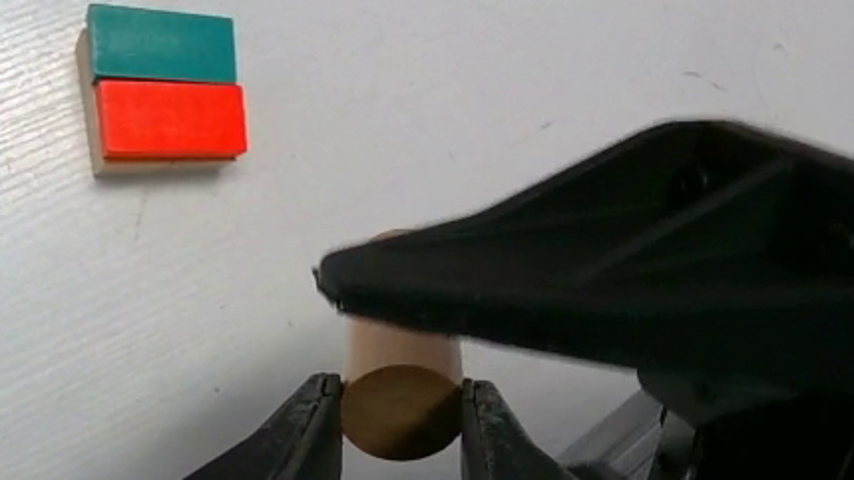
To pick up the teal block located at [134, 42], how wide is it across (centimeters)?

2.4 cm

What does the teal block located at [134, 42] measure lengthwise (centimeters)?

4.9 cm

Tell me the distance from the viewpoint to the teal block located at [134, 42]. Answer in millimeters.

272 mm

